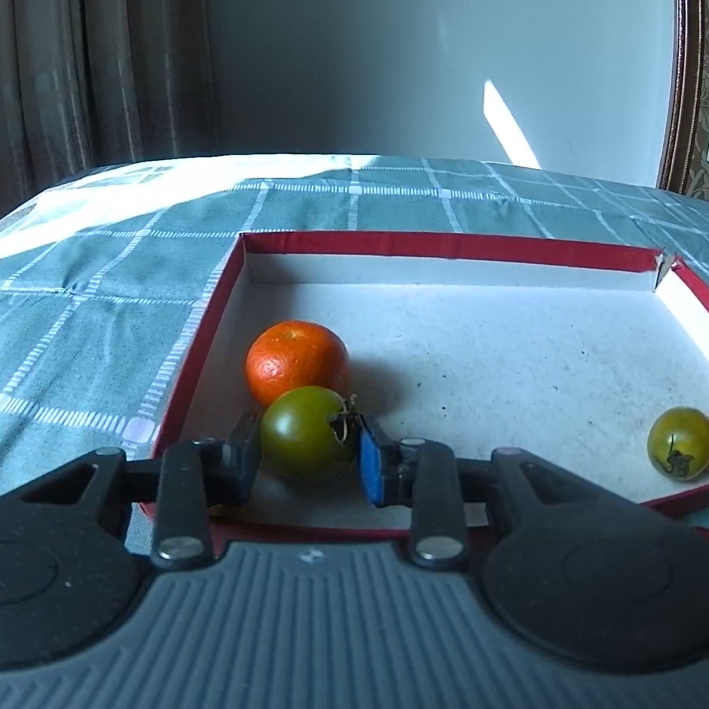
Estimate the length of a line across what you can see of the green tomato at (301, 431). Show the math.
Real span ≈ 2.9 cm
Endpoints: (297, 388), (307, 477)
Span in the image = √((307 - 297)² + (477 - 388)²) = 90 px
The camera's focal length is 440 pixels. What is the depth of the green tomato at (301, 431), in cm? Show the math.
Depth = focal length × real span / span in the image = 440 × 2.9 / 90 = 14.2 cm
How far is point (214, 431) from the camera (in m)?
0.176
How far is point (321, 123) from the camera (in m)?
1.097
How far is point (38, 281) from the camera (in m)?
0.292
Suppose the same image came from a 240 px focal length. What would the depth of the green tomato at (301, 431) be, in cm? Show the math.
Depth = focal length × real span / span in the image = 240 × 2.9 / 90 = 7.7 cm
